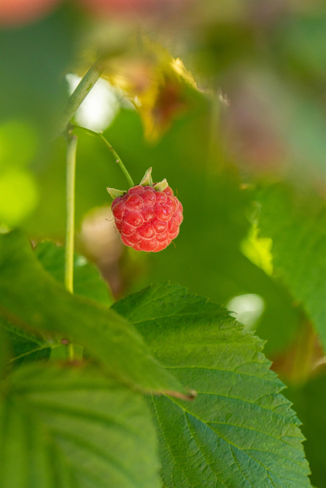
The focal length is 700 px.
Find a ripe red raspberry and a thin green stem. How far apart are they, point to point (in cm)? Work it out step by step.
Ripe red raspberry: at (147, 217), depth: about 18.5 cm
Thin green stem: at (70, 220), depth: about 18.1 cm
Gap in the image plane: about 2.0 cm
Depth gap = 18.5 - 18.1 = 0.4 cm
Total distance = sqrt(gap in the image plane^2 + depth gap^2) = sqrt(2.0^2 + 0.4^2) = 2.0 cm
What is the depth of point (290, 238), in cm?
24.1
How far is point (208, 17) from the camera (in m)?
0.103
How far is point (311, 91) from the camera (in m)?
0.103
